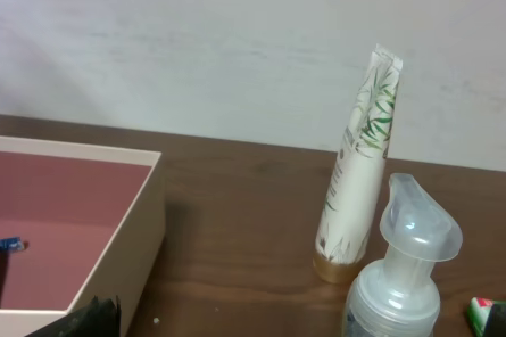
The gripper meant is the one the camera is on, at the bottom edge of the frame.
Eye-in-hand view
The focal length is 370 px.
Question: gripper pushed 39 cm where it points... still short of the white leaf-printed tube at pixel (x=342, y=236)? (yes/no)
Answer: no

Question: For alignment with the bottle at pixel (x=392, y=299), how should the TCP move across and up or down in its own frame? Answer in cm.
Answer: right 4.1 cm; down 4.0 cm

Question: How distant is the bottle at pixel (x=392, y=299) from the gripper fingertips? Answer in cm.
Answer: 8.3 cm

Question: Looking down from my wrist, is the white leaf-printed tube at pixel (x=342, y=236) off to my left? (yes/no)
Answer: no

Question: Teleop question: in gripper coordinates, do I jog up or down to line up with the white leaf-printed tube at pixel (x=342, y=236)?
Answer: down

